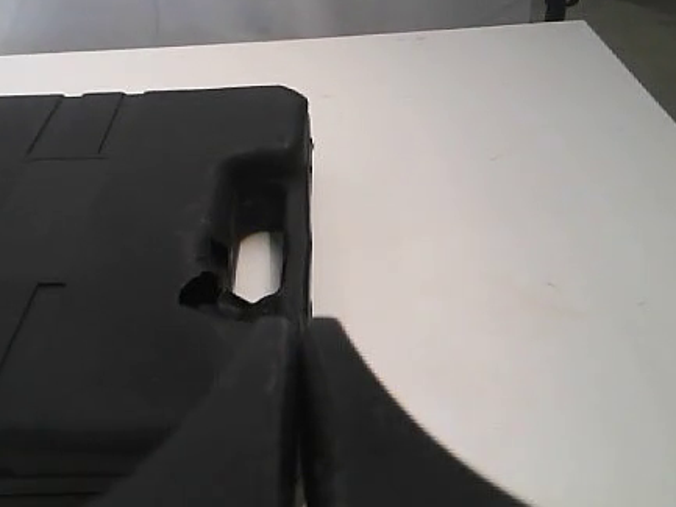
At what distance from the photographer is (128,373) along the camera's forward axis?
0.278 m

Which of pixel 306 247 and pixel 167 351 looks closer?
pixel 167 351

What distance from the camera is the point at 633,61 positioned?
215.8 centimetres

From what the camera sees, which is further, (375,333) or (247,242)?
(247,242)

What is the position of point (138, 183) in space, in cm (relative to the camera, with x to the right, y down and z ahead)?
(-10.0, -3.5, 37.8)

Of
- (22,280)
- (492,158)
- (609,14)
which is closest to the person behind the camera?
(22,280)

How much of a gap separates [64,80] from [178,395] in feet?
1.370

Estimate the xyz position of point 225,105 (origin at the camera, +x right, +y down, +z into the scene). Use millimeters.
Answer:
(-66, -88, 448)

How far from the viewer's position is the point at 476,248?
1.407ft

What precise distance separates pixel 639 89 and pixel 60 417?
47.0 centimetres

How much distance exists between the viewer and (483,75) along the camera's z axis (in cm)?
59.5

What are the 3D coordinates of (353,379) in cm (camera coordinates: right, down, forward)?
(0.2, 1.5, 9.6)

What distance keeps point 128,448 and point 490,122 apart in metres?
0.363

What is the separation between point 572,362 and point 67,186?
25.5cm

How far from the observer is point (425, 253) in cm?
42.6

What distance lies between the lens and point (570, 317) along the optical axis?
387mm

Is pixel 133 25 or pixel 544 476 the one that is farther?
pixel 133 25

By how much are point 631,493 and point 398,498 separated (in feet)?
0.898

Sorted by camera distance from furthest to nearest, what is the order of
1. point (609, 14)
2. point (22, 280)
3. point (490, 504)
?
1. point (609, 14)
2. point (22, 280)
3. point (490, 504)

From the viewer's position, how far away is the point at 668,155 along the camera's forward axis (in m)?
0.500

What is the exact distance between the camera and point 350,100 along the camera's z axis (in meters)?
0.568

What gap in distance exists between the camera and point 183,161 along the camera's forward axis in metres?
0.396

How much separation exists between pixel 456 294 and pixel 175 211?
149 millimetres
